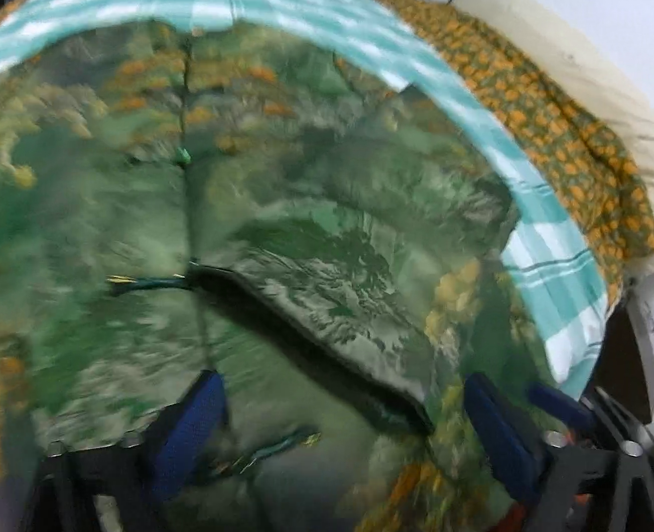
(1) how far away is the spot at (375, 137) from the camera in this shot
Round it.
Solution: Its depth is about 25cm.
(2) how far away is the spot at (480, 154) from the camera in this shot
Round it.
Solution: Its depth is about 28cm.
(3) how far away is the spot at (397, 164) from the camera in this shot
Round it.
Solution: Its depth is about 24cm.
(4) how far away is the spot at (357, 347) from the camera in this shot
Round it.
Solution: Its depth is about 14cm.
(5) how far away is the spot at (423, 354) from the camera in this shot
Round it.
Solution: Its depth is about 15cm.
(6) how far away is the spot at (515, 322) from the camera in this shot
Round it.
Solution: Its depth is about 23cm.
